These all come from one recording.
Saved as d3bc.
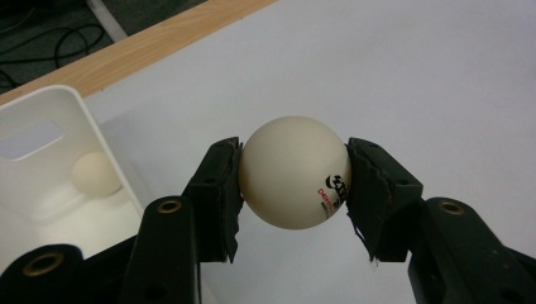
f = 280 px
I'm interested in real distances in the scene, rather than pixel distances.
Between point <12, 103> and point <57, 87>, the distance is 1.1 in.
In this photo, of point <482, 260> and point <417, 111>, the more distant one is point <417, 111>.
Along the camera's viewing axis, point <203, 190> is 2.9 in out.
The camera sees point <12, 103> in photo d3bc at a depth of 7.1 in.
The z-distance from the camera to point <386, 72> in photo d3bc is 12.6 in.
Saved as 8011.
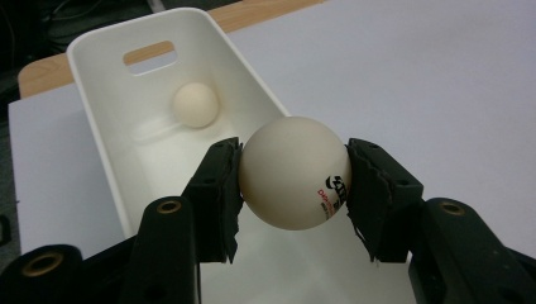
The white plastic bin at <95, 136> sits 5.5 in from the camera.
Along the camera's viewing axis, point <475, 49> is 13.3 in out.
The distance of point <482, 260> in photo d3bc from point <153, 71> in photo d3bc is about 13.6 in.
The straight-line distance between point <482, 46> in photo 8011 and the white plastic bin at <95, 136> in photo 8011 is 16.9 in.
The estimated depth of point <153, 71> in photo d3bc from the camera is 12.8 in.
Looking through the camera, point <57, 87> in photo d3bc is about 7.4 in away.
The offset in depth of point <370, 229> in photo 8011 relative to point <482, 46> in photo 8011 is -10.3 in.
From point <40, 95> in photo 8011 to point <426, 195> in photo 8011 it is 15.3 in.
